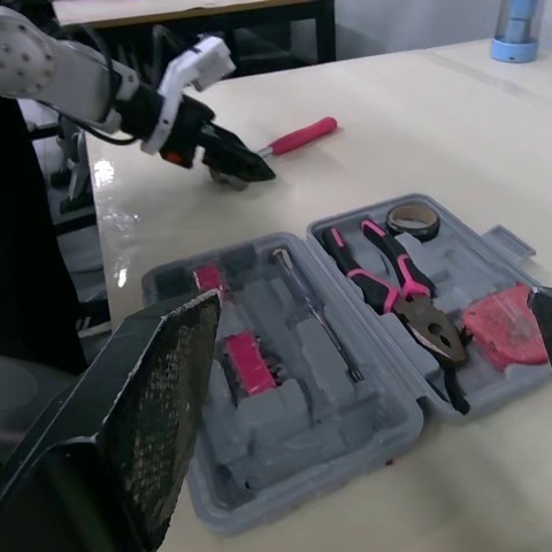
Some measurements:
To fit around the tape roll, the fingers should spread 42 mm.
The camera is separated from the tape roll by 374 mm.
